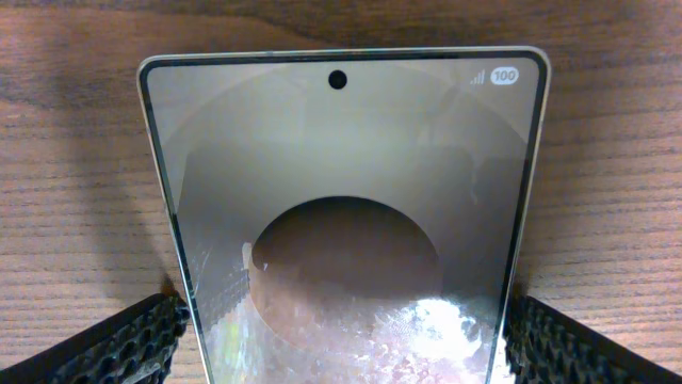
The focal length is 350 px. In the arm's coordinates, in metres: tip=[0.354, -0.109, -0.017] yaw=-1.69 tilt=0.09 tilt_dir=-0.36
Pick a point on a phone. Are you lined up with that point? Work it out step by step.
Phone: pixel (344, 158)
Where the gripper would land: (340, 315)
Gap right in the image ≈ 0.001 m
Gap up in the image ≈ 0.045 m
Image right, in the arm's axes = (cos(yaw), sin(yaw)) = (cos(-1.69), sin(-1.69)) = (-0.119, -0.993)
Image up, in the arm's axes = (-sin(yaw), cos(yaw)) = (0.993, -0.119)
Move = gap right × image right + gap up × image up = 0.001 × (-0.119, -0.993) + 0.045 × (0.993, -0.119) = (0.045, -0.006) m
New position = tip + move = (0.354, -0.109) + (0.045, -0.006) = (0.399, -0.115) m
Distance to move = √(0.045² + (-0.006)²) = 0.045 m
Lined up (within 0.02 m)? 0.045 ≥ 0.02, so no
